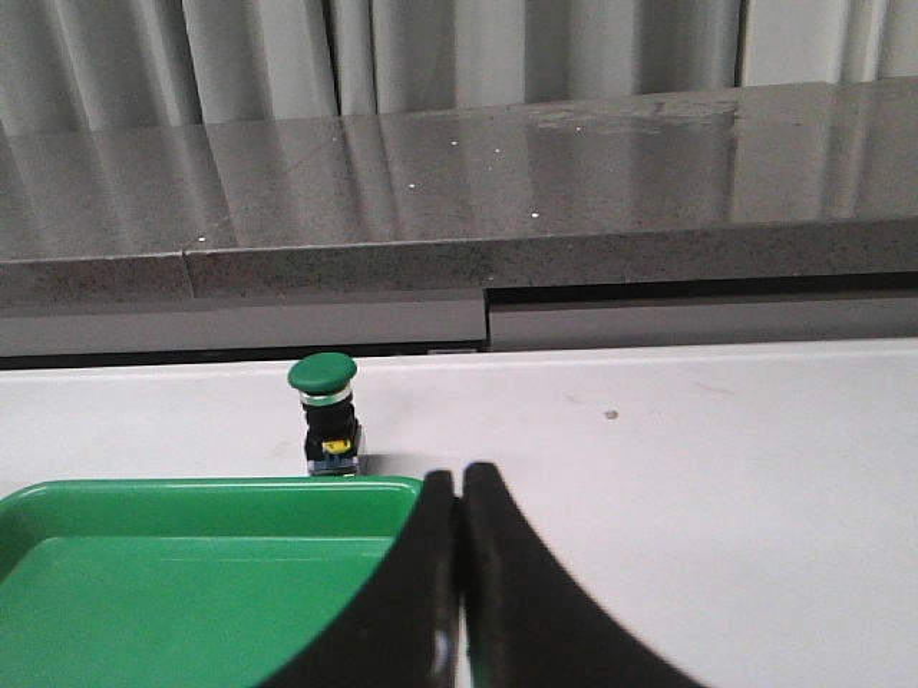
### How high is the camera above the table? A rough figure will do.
26 centimetres

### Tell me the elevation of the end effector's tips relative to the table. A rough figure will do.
18 centimetres

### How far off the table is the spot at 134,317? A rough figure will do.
4 centimetres

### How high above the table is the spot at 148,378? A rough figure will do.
0 centimetres

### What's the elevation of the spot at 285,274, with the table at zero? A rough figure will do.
8 centimetres

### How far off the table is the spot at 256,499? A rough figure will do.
2 centimetres

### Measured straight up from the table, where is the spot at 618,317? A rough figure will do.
2 centimetres

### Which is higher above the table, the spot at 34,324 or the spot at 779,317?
the spot at 34,324

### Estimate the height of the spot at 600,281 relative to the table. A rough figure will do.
6 centimetres

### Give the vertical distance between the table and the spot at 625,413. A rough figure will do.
0 centimetres

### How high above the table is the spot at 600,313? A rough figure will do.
3 centimetres

